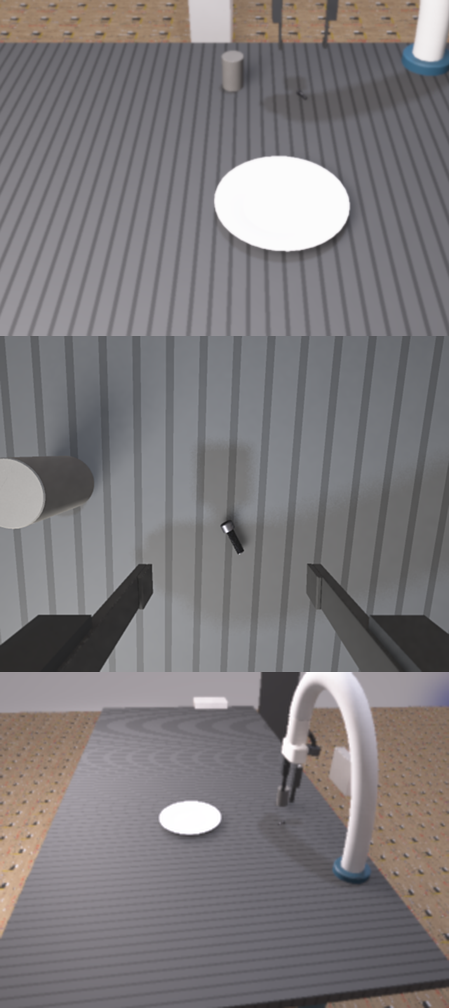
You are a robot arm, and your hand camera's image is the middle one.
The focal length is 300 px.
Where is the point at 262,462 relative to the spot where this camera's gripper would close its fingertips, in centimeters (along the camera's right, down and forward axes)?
(2.5, -6.2, 8.3)

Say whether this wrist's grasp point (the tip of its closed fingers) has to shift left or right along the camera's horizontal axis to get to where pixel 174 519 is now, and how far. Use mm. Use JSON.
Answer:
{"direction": "left", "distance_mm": 39}

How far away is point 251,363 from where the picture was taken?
0.200 m

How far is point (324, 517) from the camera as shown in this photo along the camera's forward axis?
0.219 m

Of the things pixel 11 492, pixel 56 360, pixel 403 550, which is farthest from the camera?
pixel 403 550

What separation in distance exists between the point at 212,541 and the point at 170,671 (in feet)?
0.379

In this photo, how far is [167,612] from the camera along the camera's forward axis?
232 millimetres

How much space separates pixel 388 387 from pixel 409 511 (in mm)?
90

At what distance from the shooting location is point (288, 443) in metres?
0.210

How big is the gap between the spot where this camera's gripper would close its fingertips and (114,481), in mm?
127

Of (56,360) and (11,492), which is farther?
(56,360)

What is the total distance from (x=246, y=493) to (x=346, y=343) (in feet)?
0.396

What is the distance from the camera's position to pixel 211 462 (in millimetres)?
212

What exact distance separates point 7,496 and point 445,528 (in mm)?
285

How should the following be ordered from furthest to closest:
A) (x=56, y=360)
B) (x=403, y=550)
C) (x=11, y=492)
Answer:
1. (x=403, y=550)
2. (x=56, y=360)
3. (x=11, y=492)

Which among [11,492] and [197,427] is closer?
[11,492]

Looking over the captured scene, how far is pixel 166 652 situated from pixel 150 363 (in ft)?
0.709

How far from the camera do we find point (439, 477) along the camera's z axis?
21.5 cm

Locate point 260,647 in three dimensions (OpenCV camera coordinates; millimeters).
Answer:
(28, 114, 237)

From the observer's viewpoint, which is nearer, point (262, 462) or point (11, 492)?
point (11, 492)

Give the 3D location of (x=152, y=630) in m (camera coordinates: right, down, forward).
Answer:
(-0.057, 0.100, 0.235)

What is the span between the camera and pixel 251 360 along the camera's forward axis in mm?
200

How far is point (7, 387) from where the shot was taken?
203 mm

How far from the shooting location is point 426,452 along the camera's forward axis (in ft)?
0.693

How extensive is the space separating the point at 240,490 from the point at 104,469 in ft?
0.322

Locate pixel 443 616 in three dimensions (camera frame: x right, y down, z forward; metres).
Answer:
(0.172, 0.089, 0.234)
